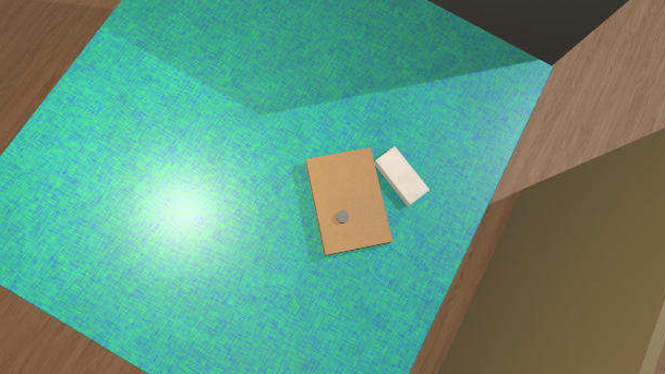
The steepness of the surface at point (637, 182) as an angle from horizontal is 90 degrees.
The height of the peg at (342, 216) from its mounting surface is 0.9 cm.
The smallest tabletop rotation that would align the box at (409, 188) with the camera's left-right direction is 53 degrees.
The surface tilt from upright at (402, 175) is 90 degrees.
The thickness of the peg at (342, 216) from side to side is 2.2 cm.
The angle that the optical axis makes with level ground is 77 degrees.
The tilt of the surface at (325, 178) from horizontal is 0 degrees.
